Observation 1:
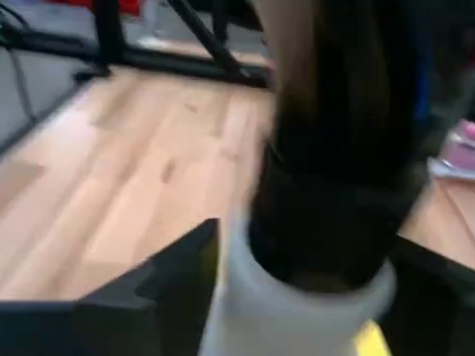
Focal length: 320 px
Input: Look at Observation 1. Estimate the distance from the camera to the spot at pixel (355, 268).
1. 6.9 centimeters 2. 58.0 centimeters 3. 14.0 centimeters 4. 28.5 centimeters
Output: 1
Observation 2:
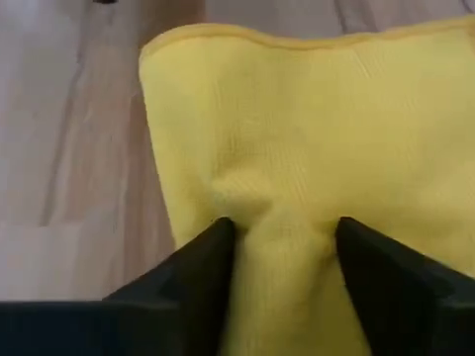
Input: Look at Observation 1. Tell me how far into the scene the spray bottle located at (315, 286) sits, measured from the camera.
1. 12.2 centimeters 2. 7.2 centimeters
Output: 2
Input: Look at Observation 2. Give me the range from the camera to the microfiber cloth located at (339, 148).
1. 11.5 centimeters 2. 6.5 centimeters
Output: 1
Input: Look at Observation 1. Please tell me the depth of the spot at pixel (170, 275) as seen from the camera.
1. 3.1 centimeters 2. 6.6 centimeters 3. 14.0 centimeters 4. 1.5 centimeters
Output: 2
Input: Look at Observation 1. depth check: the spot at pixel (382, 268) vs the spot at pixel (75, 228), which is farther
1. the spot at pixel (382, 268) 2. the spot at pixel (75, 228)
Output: 2
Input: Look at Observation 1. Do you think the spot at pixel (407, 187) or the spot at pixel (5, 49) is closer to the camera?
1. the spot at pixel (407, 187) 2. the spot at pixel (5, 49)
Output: 1
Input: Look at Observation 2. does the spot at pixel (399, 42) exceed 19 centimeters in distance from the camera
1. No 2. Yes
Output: 1
